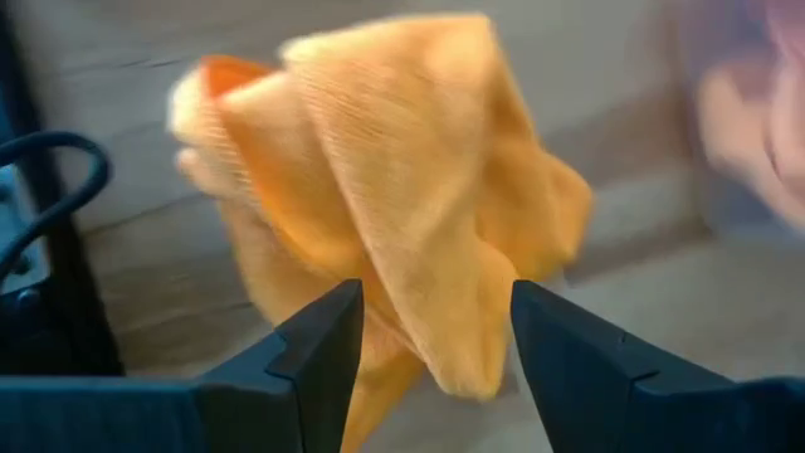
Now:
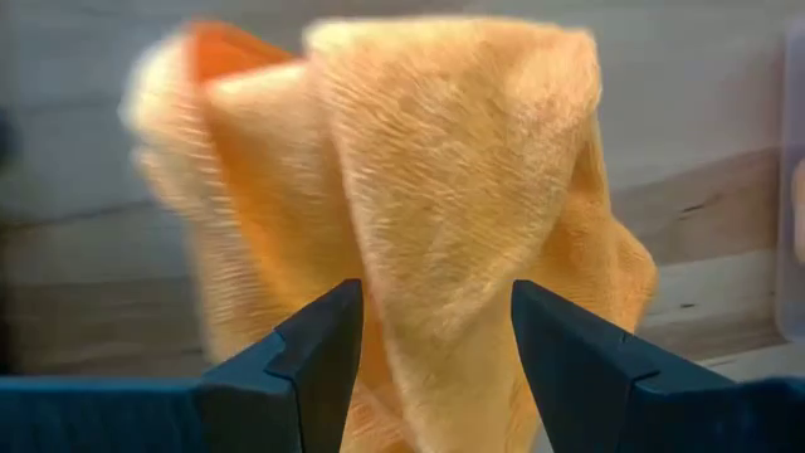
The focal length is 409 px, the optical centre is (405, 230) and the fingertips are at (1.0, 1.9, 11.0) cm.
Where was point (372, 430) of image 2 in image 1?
[380, 340]
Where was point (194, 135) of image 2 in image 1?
[216, 131]
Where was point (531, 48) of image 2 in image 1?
[442, 33]
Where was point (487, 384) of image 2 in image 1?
[457, 288]
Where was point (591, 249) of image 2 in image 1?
[529, 179]
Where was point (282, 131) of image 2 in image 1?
[277, 118]
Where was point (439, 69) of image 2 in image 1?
[378, 59]
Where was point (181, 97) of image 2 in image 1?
[204, 107]
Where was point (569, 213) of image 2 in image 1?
[504, 150]
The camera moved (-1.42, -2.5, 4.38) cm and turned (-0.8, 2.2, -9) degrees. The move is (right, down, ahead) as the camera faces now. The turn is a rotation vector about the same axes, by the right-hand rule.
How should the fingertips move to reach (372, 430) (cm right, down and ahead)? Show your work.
In image 1: (380, 340)
Lens distortion: small
Without the rotation = (380, 340) rotated by (0.8, -2.2, 9) degrees = (348, 328)
Parallax in y = 328 - 430 = -102 px
Pixels from centre = 328 - 230 = 98 px
Depth = (focal length * move down - pixels from centre * move ahead) / parallax = (409 * (-2.5) - 98 * 4.38) / (-102) = (-1022.5 - 429.24) / (-102) = -1451.74 / (-102) = 14.2 cm
Right of the camera = (x - centre x) * depth / focal length = (372 - 405) * 14.2 / 409 = -1.1 cm
Down from the camera = (y - centre y) * depth / focal length = (430 - 230) * 14.2 / 409 = 6.9 cm
Offset = (right, down, depth) - fingertips = (-1.1, 6.9, 14.2) - (1.0, 1.9, 11.0) = (-2.1, 5.0, 3.2) cm
Would the fingertips close on that exact spot? no
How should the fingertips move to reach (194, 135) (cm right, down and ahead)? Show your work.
In image 1: (216, 131)
Lens distortion: small
Without the rotation = (216, 131) rotated by (0.8, -2.2, 9) degrees = (215, 93)
Parallax in y = 93 - 135 = -42 px
Pixels from centre = 93 - 230 = -137 px
Depth = (focal length * move down - pixels from centre * move ahead) / parallax = (409 * (-2.5) - (-137) * 4.38) / (-42) = (-1022.5 - (-600.06)) / (-42) = -422.44 / (-42) = 10.1 cm
Right of the camera = (x - centre x) * depth / focal length = (194 - 405) * 10.1 / 409 = -5.2 cm
Down from the camera = (y - centre y) * depth / focal length = (135 - 230) * 10.1 / 409 = -2.3 cm
Offset = (right, down, depth) - fingertips = (-5.2, -2.3, 10.1) - (1.0, 1.9, 11.0) = (-6.2, -4.2, -0.9) cm
Would the fingertips close on that exact spot? no
